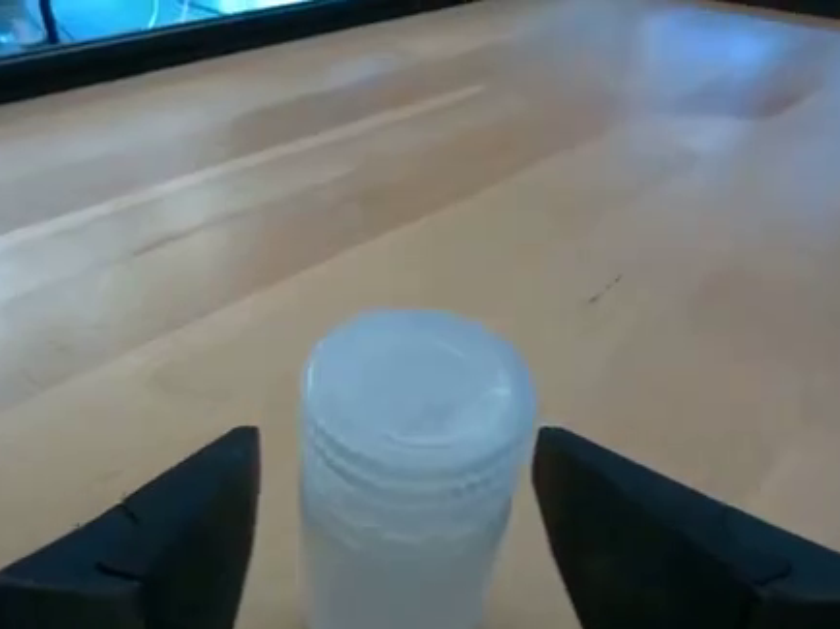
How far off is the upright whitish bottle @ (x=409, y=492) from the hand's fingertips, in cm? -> Distance is 2.7 cm.
